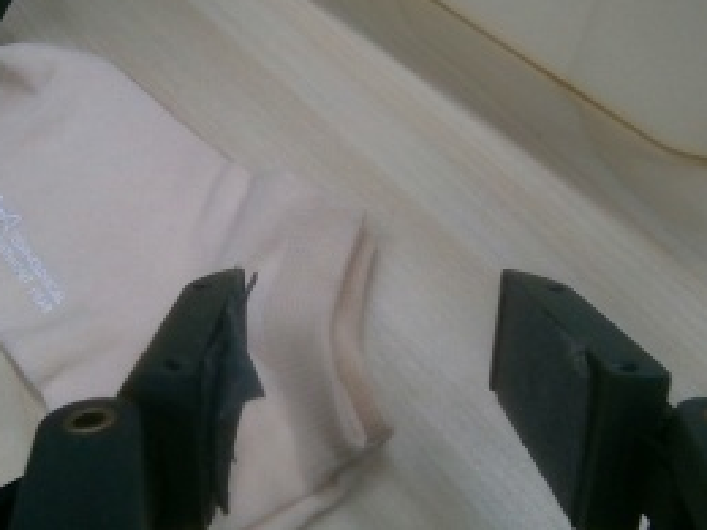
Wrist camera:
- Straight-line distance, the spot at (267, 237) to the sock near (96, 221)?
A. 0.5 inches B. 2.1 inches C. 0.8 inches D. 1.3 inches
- B
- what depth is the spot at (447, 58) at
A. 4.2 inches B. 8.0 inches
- B
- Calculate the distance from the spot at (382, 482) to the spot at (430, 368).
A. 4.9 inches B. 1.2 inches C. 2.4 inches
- B
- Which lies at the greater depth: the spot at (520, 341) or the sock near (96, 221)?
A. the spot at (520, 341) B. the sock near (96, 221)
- B
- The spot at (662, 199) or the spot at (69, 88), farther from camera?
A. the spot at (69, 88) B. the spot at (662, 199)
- A
